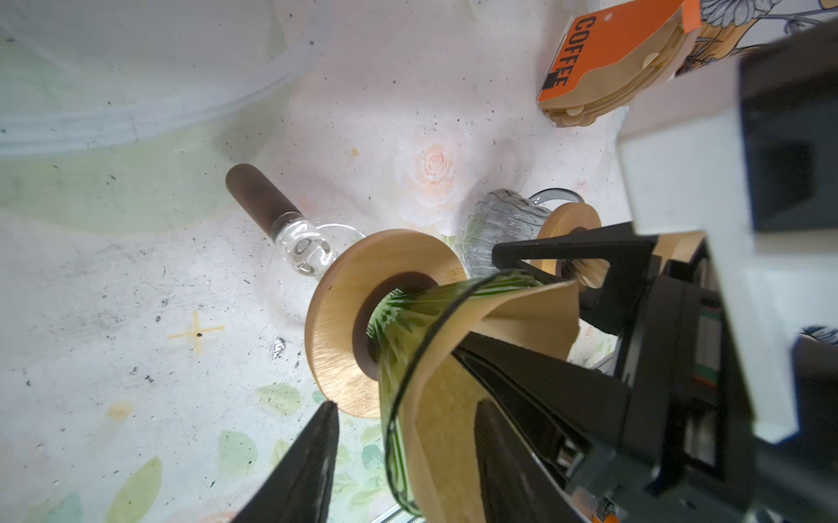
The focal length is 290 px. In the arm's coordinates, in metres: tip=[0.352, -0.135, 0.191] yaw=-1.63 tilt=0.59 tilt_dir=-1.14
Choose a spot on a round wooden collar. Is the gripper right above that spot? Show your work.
Round wooden collar: pixel (397, 258)
Going straight down, the gripper lands at: (343, 341)
Error right in the image ≈ 0.031 m
Error up in the image ≈ 0.036 m
Image right, in the arm's axes = (cos(yaw), sin(yaw)) = (cos(-1.63), sin(-1.63)) = (-0.059, -0.998)
Image up, in the arm's axes = (-sin(yaw), cos(yaw)) = (0.998, -0.059)
Move = error right · image right + error up · image up = 0.031 · (-0.059, -0.998) + 0.036 · (0.998, -0.059) = (0.034, -0.033) m
New position = tip + move = (0.352, -0.135) + (0.034, -0.033) = (0.386, -0.168) m
Distance to move = √(0.034² + (-0.033)²) = 0.047 m
Lined up (within 0.02 m)? 0.047 ≥ 0.02, so no
